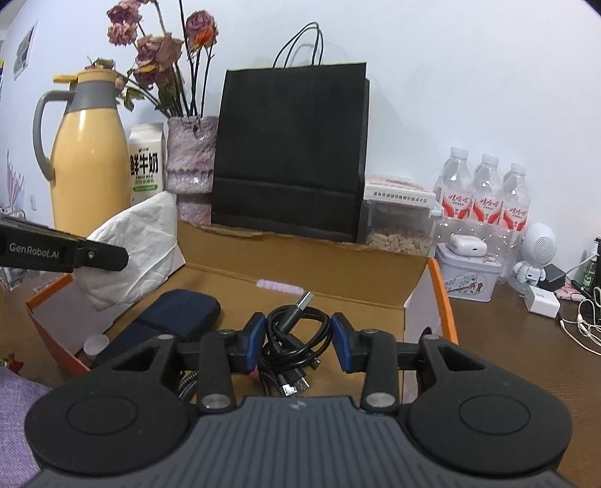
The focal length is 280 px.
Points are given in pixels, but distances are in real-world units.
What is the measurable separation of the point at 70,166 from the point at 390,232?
1.515ft

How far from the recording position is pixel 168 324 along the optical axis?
21.9 centimetres

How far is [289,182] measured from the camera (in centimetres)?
42.9

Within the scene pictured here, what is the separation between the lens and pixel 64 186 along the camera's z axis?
269 mm

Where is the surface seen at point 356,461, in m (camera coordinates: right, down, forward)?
(0.010, 0.037, 0.038)

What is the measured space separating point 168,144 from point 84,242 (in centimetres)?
38.7

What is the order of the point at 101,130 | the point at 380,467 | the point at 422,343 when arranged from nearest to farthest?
the point at 380,467 → the point at 422,343 → the point at 101,130

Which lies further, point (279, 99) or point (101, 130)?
point (279, 99)

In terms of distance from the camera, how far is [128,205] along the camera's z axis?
1.173ft

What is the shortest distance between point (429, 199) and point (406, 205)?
0.106 feet

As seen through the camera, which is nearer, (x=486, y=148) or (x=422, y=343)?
(x=422, y=343)

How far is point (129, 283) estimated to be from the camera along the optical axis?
0.197 metres

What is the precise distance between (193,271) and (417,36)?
55.4cm

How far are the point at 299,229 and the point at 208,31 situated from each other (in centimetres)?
33.5

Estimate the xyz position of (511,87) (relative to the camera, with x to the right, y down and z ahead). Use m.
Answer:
(0.394, -0.306, 0.342)

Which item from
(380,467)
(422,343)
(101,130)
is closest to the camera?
(380,467)

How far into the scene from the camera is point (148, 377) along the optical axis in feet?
0.197

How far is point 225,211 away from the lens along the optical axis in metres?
0.480

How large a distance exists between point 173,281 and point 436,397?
0.333 meters

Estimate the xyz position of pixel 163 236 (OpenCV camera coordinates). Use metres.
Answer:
(-0.118, -0.013, 0.222)

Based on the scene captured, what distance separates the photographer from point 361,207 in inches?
16.21

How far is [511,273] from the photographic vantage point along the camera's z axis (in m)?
0.427

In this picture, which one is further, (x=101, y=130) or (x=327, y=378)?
(x=101, y=130)
